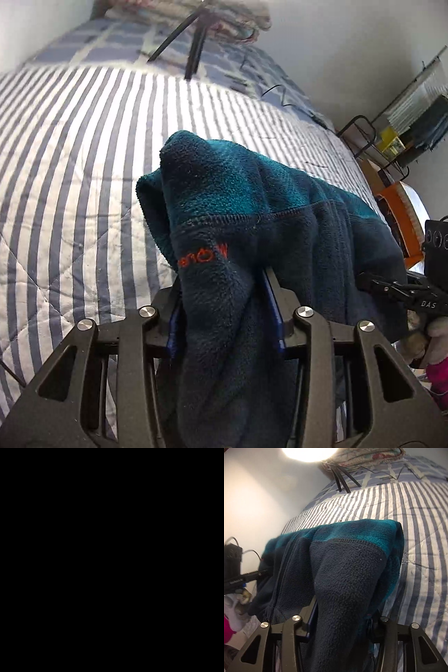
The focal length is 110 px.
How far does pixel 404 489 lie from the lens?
241mm

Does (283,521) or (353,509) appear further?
(283,521)

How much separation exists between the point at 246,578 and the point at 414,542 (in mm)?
343

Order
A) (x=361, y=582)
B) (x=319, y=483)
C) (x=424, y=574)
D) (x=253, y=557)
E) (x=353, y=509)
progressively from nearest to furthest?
1. (x=361, y=582)
2. (x=424, y=574)
3. (x=353, y=509)
4. (x=253, y=557)
5. (x=319, y=483)

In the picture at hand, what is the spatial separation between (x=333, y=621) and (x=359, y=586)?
0.03 metres

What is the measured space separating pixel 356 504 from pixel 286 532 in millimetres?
417

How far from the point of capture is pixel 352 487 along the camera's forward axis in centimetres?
44.0

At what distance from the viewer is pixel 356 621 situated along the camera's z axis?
59 millimetres

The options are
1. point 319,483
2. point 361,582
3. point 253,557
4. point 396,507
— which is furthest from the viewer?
point 319,483

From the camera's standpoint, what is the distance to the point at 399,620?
0.376 feet

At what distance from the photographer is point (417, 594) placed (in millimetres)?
118

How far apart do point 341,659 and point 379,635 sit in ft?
0.10

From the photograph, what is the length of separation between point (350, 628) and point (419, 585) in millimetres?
130

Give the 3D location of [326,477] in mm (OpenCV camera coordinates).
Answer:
(-104, -903, 952)

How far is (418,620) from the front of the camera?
0.312 feet

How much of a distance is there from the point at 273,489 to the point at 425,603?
914 mm

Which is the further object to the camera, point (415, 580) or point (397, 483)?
point (397, 483)

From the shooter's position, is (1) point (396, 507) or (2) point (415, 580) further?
(1) point (396, 507)

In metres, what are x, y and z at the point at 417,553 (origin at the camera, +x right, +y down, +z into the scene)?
(0.134, -0.013, 0.145)

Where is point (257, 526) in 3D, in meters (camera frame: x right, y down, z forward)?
(-0.471, -0.210, 0.521)

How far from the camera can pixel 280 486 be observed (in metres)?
0.60

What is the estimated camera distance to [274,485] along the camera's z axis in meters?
0.56

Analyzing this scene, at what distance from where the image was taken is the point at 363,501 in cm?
30.7
